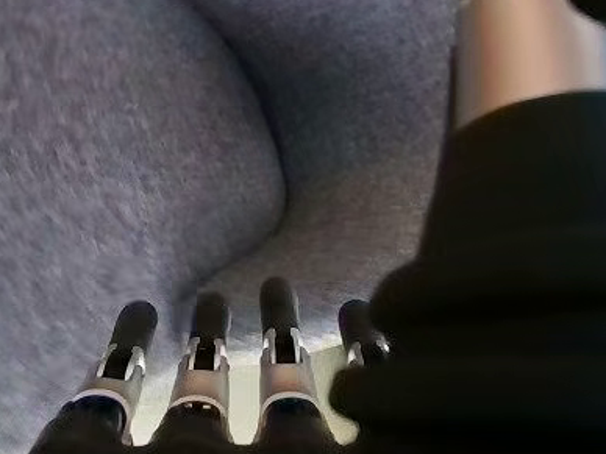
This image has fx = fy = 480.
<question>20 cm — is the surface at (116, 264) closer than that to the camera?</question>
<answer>No</answer>
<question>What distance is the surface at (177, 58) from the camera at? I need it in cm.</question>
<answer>~62.8 cm</answer>
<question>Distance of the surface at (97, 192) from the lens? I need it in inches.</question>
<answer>~16.9 in</answer>
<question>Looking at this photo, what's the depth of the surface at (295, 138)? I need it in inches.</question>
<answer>~32.2 in</answer>
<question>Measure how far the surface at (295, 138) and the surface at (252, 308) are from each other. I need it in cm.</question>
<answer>~43.8 cm</answer>
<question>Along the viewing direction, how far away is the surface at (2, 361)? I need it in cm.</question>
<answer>~33.0 cm</answer>
